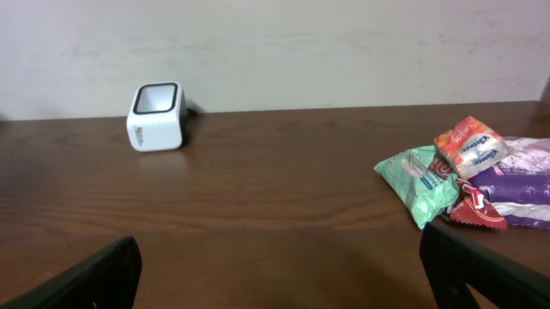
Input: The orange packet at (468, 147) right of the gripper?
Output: yep
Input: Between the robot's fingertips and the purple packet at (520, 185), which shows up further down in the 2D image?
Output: the robot's fingertips
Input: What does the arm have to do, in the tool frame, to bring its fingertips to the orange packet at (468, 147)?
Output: 0.21 m to the right, 0.05 m down and 0.21 m forward
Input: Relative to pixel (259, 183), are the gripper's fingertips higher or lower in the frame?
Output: lower
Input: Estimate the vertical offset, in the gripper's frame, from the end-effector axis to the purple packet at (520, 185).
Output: 0.08 m down
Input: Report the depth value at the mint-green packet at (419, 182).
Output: 0.32 m
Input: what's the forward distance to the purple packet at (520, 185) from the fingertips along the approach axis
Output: 0.18 m
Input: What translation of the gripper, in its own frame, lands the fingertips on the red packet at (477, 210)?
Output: 0.21 m to the right, 0.10 m down and 0.16 m forward
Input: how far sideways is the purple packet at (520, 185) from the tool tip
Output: 0.26 m to the right
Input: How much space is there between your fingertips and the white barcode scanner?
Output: 0.43 m
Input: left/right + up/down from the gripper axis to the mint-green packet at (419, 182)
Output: 0.17 m to the right and 0.09 m down
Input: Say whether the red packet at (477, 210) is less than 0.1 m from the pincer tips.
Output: nope
